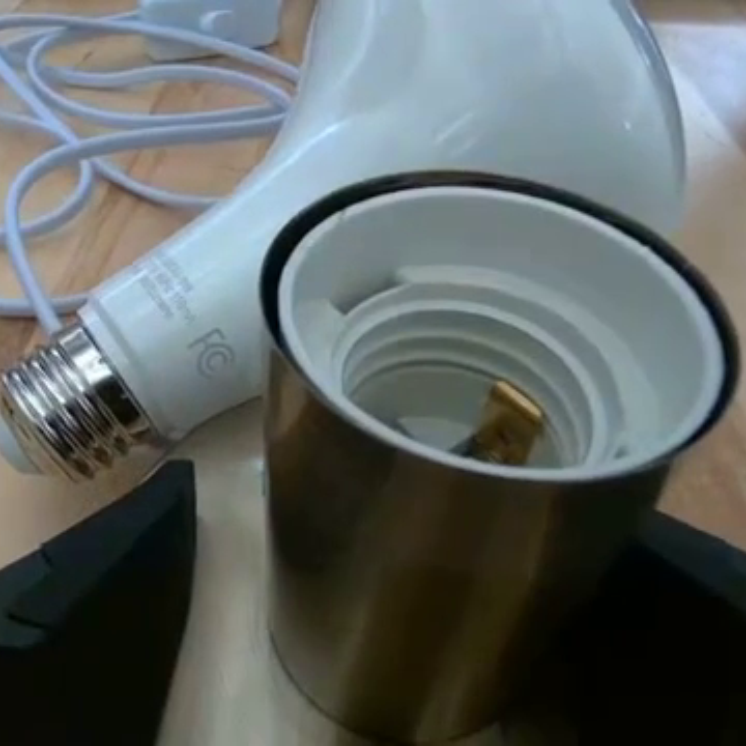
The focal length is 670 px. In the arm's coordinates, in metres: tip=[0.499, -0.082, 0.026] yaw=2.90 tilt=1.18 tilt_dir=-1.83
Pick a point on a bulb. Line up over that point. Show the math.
Bulb: at (498, 85)
Spot straight below the gripper: (366, 496)
Gap right in the picture ≈ 0.020 m
Gap up in the picture ≈ 0.048 m
Picture right, in the arm's axes = (cos(yaw), sin(yaw)) = (cos(2.90), sin(2.90)) = (-0.971, 0.239)
Picture up, in the arm's axes = (-sin(yaw), cos(yaw)) = (-0.239, -0.971)
Move = gap right × picture right + gap up × picture up = 0.020 × (-0.971, 0.239) + 0.048 × (-0.239, -0.971) = (-0.031, -0.042) m
New position = tip + move = (0.499, -0.082) + (-0.031, -0.042) = (0.468, -0.124) m
Distance to move = √((-0.031)² + (-0.042)²) = 0.052 m
Already lined up (within 0.02 m)? 0.052 ≥ 0.02, so no
